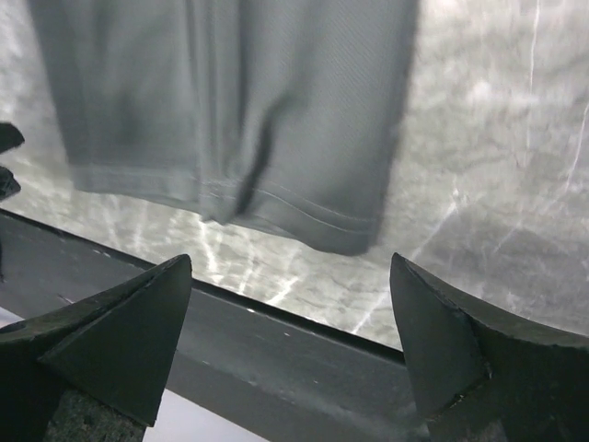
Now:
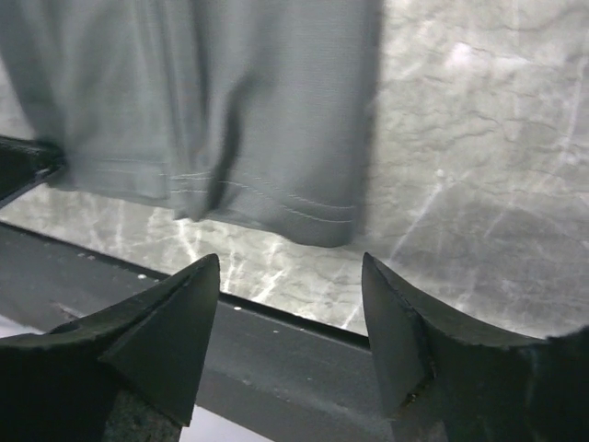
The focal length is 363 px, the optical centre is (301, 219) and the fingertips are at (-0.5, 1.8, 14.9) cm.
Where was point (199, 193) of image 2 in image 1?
[228, 199]
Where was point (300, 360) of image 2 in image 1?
[308, 363]
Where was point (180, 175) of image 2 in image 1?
[211, 181]
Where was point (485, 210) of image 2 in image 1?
[495, 229]
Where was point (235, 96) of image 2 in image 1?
[271, 111]
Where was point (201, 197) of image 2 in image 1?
[229, 202]
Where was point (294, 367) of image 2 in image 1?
[301, 370]
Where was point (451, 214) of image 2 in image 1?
[464, 230]
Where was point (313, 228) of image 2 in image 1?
[334, 237]
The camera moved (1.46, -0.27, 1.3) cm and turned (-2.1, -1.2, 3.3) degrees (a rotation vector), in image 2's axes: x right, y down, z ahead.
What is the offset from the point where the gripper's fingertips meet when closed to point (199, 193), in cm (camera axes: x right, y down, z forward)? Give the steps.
Match in image 1: (228, 199)
Lens distortion: small
With the camera's turn undone = (228, 199) rotated by (2.1, 1.2, -3.3) degrees = (234, 190)
Disparity in x = 234 - 199 = 35 px
Pixels from centre = 234 - 301 = -67 px
Depth = (focal length * move right - pixels from centre * move ahead) / disparity = (363 * 1.46 - (-67) * 1.3) / 35 = (529.98 - (-87.1)) / 35 = 617.08 / 35 = 17.6 cm
Right of the camera = (x - centre x) * depth / focal length = (199 - 301) * 17.6 / 363 = -4.9 cm
Down from the camera = (y - centre y) * depth / focal length = (193 - 219) * 17.6 / 363 = -1.3 cm
Offset = (right, down, depth) - fingertips = (-4.9, -1.3, 17.6) - (-0.5, 1.8, 14.9) = (-4.4, -3.1, 2.7) cm
If I closed now, would that point be between the fingertips? no
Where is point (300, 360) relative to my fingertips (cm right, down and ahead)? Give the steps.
Match in image 1: (308, 363)
Lens distortion: small
With the camera's turn undone = (308, 363) rotated by (2.1, 1.2, -3.3) degrees = (323, 347)
Disparity in x = 323 - 300 = 23 px
Pixels from centre = 323 - 301 = 22 px
Depth = (focal length * move right - pixels from centre * move ahead) / disparity = (363 * 1.46 - 22 * 1.3) / 23 = (529.98 - 28.6) / 23 = 501.38 / 23 = 21.8 cm
Right of the camera = (x - centre x) * depth / focal length = (300 - 301) * 21.8 / 363 = -0.1 cm
Down from the camera = (y - centre y) * depth / focal length = (360 - 219) * 21.8 / 363 = 8.5 cm
Offset = (right, down, depth) - fingertips = (-0.1, 8.5, 21.8) - (-0.5, 1.8, 14.9) = (0.4, 6.7, 6.9) cm
If I closed now, would that point be between the fingertips? no
